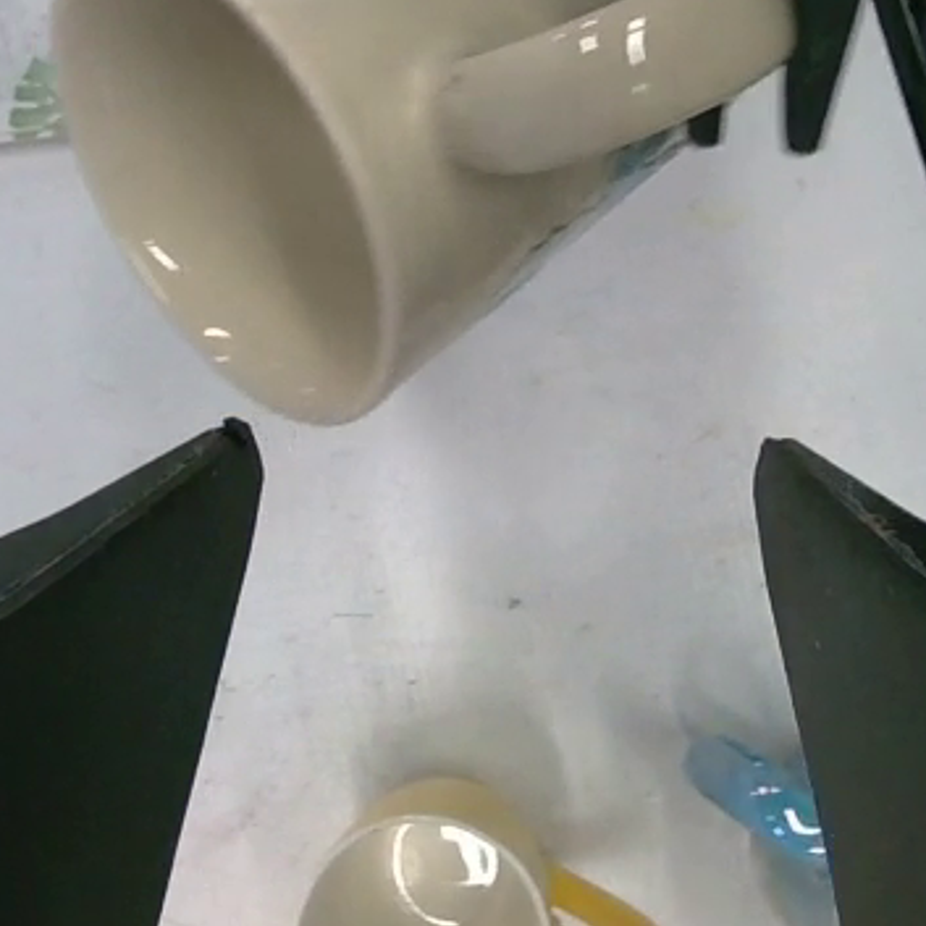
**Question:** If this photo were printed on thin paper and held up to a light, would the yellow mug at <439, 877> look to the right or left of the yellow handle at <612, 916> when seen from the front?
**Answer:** left

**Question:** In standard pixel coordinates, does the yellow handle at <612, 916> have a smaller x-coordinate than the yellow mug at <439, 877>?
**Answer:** no

